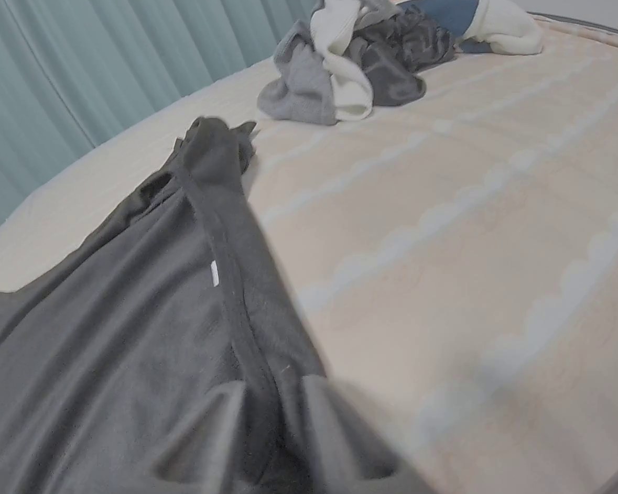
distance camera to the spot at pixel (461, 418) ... 83 mm
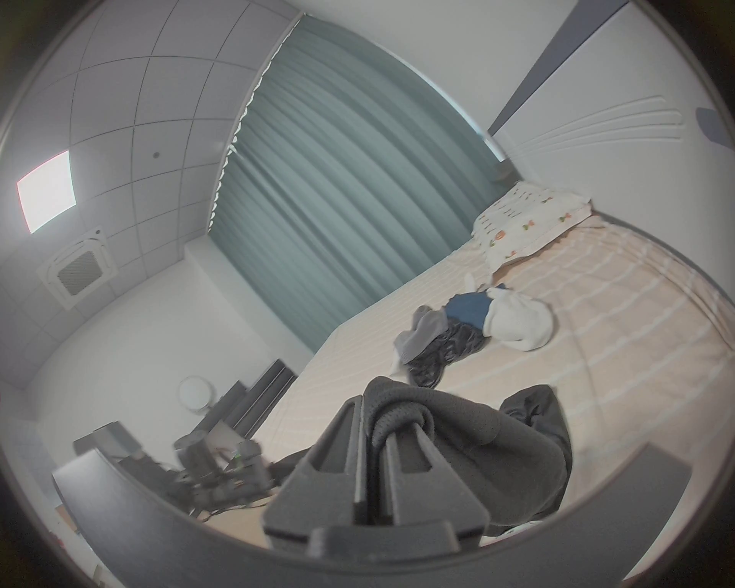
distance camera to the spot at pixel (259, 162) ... 1776 mm
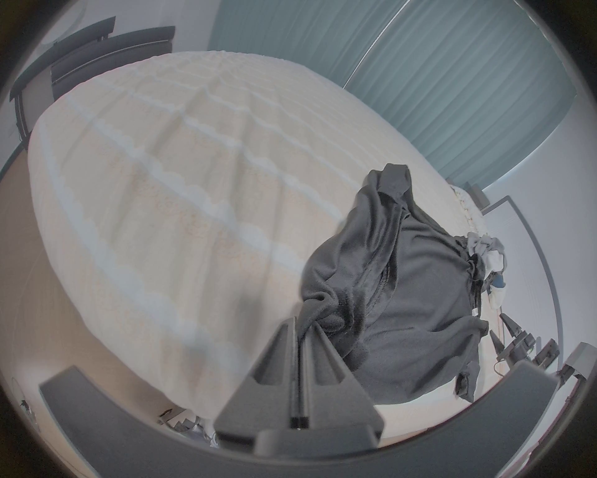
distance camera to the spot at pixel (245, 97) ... 207 mm
